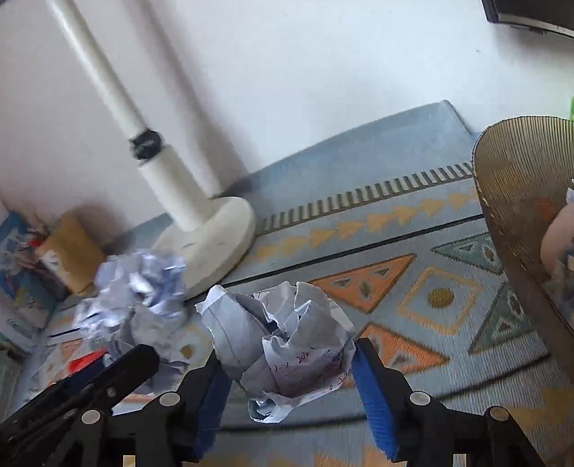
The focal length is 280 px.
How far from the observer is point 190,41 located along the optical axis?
248 millimetres

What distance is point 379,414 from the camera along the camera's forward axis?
0.067m

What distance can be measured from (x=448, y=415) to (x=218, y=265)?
221 mm

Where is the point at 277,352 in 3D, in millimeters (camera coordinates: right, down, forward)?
(-3, 42, 93)

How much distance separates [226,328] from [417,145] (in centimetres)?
29.1

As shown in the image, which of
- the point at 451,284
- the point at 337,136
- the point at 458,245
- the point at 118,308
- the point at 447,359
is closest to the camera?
the point at 447,359

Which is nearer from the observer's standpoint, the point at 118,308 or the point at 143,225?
the point at 118,308

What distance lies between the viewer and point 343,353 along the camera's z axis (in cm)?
9.7

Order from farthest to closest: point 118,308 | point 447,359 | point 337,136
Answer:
point 337,136
point 118,308
point 447,359

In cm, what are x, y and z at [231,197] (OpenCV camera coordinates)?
(-6.7, -4.4, 33.6)

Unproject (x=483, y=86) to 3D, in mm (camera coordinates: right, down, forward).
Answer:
(244, -199, 254)

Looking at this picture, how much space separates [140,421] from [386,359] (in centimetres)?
13.5

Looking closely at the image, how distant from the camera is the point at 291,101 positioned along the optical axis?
299 millimetres

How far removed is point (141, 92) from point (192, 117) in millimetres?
77

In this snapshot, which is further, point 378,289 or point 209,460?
point 378,289

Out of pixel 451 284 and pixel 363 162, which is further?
pixel 363 162

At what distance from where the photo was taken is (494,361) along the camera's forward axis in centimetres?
11.2

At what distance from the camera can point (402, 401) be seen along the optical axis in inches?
2.61

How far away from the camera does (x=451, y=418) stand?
0.185ft

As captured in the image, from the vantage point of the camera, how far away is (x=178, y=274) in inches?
8.48

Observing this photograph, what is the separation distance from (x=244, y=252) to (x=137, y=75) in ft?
0.850

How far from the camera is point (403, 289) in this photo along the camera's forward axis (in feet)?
0.574

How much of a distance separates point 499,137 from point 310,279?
182 millimetres
